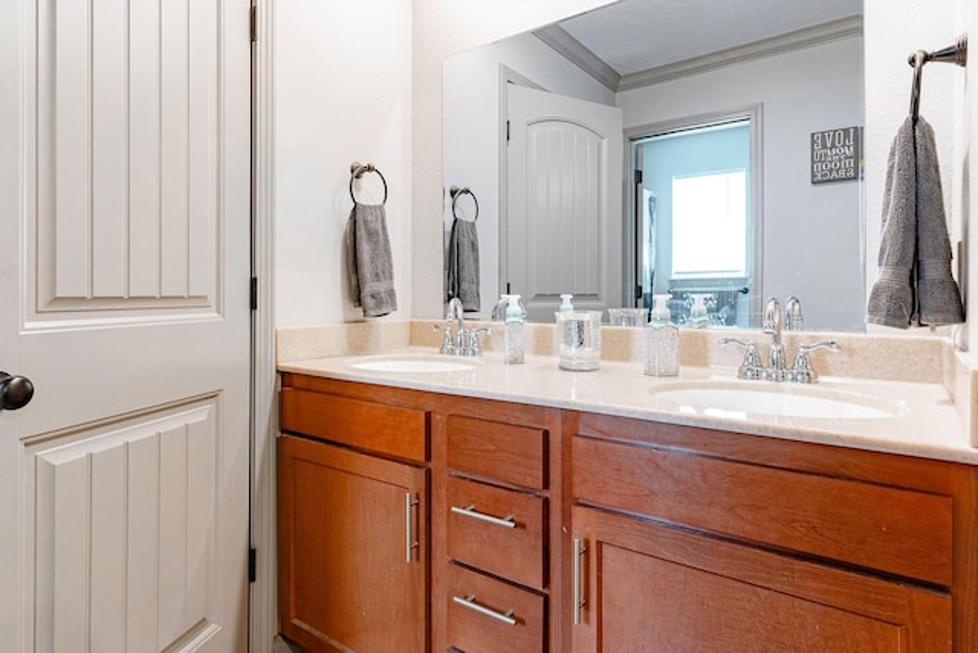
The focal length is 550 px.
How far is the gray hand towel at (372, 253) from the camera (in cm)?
179.7
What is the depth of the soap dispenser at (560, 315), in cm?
166.5
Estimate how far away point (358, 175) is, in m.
1.819
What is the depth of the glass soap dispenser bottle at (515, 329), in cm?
162.5
